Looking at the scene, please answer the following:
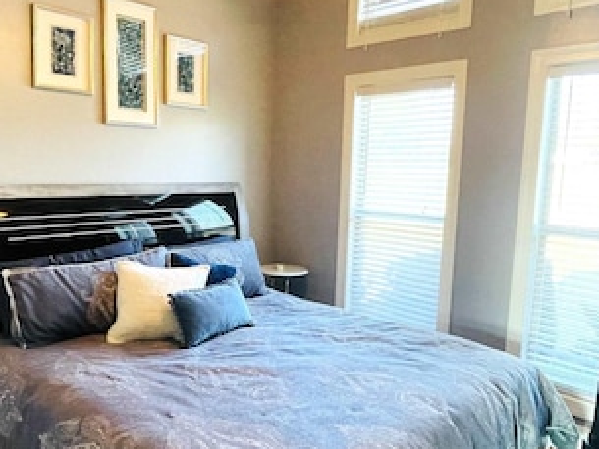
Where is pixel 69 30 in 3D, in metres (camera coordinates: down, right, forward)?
(-1.12, -1.34, 2.80)

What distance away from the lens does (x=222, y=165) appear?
388 centimetres

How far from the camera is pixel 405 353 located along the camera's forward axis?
2305 mm

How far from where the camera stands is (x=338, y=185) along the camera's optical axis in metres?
3.94

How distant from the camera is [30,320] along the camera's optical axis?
225 cm

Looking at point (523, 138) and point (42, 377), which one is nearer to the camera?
point (42, 377)

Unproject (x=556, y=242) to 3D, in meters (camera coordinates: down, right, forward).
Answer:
(0.10, 1.44, 3.05)

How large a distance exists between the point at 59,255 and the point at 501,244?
258cm

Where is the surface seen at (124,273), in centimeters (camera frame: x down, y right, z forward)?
(25, -89, 246)

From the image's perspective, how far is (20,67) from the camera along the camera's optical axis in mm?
2646

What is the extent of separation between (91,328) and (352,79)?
8.28ft

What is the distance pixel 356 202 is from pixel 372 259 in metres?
0.44

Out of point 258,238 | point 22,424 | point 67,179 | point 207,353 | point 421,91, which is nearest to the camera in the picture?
point 22,424

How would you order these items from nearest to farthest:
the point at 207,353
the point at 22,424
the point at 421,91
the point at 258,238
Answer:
the point at 22,424 < the point at 207,353 < the point at 421,91 < the point at 258,238

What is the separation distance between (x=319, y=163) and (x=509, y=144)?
55.6 inches

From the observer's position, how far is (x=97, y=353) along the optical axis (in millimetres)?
2142

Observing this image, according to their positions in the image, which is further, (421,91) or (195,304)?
(421,91)

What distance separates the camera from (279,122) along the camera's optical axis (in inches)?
166

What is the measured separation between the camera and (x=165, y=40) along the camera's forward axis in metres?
3.34

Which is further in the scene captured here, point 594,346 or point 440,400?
point 594,346

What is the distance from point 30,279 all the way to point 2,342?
339 millimetres

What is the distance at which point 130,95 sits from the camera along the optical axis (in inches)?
124

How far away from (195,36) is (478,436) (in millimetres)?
3005
